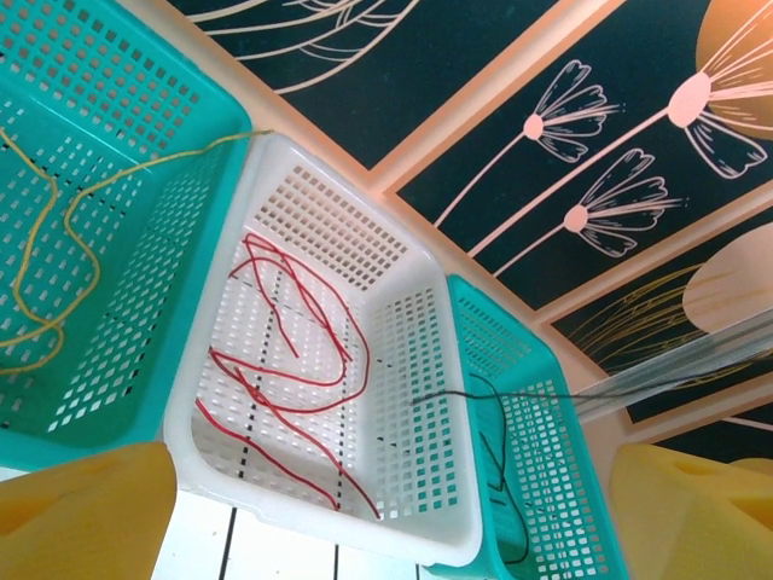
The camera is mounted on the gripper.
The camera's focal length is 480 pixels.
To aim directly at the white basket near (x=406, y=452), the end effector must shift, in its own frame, down.
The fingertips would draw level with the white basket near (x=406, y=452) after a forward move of 26.6 cm.
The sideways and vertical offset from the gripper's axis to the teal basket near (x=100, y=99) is 24.9 cm left and 4.0 cm up.
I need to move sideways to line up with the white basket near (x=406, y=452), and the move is 1.8 cm right.
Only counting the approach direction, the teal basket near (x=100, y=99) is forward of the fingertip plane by 37.1 cm.
